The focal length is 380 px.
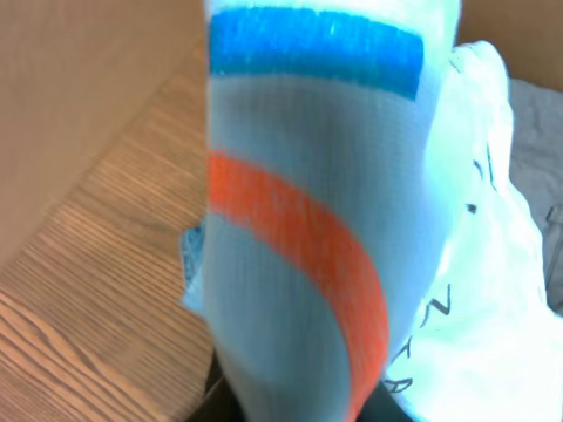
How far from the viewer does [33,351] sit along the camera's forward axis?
330 mm

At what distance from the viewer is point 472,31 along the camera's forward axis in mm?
280

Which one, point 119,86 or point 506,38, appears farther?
point 119,86

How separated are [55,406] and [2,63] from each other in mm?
260

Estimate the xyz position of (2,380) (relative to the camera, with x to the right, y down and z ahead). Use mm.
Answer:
(-229, 140, 324)

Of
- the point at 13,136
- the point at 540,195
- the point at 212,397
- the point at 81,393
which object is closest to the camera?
the point at 212,397

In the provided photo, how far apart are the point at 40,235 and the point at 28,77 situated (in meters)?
0.15

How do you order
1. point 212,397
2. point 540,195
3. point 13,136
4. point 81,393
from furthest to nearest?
point 81,393, point 13,136, point 540,195, point 212,397

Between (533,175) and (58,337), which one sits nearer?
(533,175)

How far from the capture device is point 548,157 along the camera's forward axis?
0.27 m

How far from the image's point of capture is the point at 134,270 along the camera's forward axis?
34.6 centimetres

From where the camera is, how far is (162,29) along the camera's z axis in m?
0.36

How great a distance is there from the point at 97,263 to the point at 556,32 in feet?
1.32

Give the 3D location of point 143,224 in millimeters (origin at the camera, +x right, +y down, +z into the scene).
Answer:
(-127, 12, 360)

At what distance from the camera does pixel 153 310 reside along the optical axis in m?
0.33

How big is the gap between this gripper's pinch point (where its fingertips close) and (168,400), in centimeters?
26.2

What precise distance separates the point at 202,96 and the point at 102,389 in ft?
0.94

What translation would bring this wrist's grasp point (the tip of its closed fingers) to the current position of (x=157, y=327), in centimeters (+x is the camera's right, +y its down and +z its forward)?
(-10.9, 6.5, 23.4)

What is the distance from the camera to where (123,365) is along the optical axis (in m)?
0.32

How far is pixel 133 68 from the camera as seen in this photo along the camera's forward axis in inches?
14.04

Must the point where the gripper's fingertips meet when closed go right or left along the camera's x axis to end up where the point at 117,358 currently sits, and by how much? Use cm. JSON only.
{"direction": "left", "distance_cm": 14.0}

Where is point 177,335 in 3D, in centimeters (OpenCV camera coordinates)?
(-8.7, 10.5, 32.5)

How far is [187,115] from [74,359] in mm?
245

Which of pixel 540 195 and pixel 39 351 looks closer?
pixel 540 195

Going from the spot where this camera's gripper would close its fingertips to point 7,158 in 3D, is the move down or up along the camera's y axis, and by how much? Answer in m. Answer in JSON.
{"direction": "up", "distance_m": 0.073}

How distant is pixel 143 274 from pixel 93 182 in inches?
4.28

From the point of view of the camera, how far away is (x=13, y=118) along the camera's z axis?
283 mm
